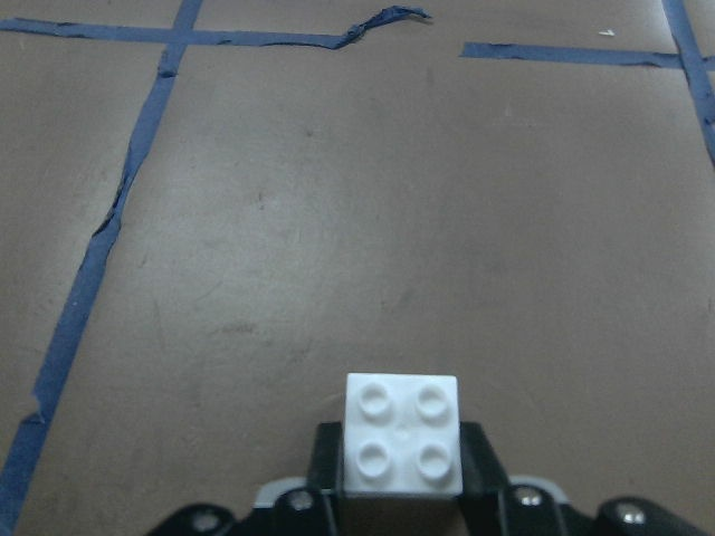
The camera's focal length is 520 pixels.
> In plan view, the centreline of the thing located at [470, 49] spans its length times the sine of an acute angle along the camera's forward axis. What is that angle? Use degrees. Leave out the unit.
5
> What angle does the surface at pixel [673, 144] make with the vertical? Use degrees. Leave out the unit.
90
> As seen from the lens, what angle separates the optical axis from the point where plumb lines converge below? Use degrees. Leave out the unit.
28
